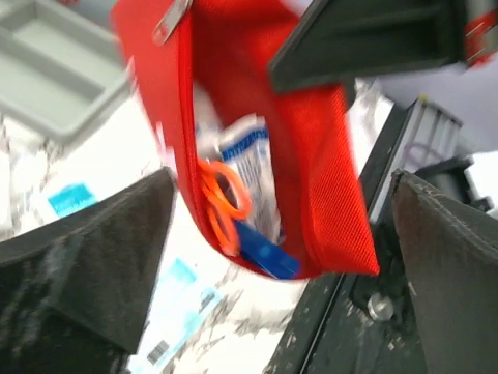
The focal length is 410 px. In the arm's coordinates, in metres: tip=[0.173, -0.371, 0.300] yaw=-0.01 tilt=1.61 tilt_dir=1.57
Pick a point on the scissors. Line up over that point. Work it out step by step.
Scissors: pixel (224, 213)
Where the gripper would land: (241, 234)
Gap right in the picture ~ -0.011 m
Gap up in the picture ~ 0.002 m
Picture right, in the arm's axes = (cos(yaw), sin(yaw)) = (cos(-0.01), sin(-0.01)) = (1.000, -0.010)
Picture up, in the arm's axes = (-sin(yaw), cos(yaw)) = (0.010, 1.000)
Move = gap right * picture right + gap up * picture up = -0.011 * (1.000, -0.010) + 0.002 * (0.010, 1.000) = (-0.011, 0.002) m
Target = tip + move = (0.173, -0.371) + (-0.011, 0.002) = (0.162, -0.369) m
Distance to move = sqrt((-0.011)**2 + 0.002**2) = 0.011 m
Lined up before the move (within 0.02 m)? 0.011 < 0.02, so yes
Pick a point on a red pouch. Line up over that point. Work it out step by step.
Red pouch: pixel (235, 26)
Where the gripper would land: (241, 234)
Gap right in the picture ~ -0.026 m
Gap up in the picture ~ 0.065 m
Picture right, in the arm's axes = (cos(yaw), sin(yaw)) = (cos(-0.01), sin(-0.01)) = (1.000, -0.010)
Picture up, in the arm's axes = (-sin(yaw), cos(yaw)) = (0.010, 1.000)
Move = gap right * picture right + gap up * picture up = -0.026 * (1.000, -0.010) + 0.065 * (0.010, 1.000) = (-0.025, 0.065) m
Target = tip + move = (0.173, -0.371) + (-0.025, 0.065) = (0.148, -0.306) m
Distance to move = sqrt((-0.025)**2 + 0.065**2) = 0.070 m
Lined up before the move (within 0.02 m)? 0.070 >= 0.02, so no
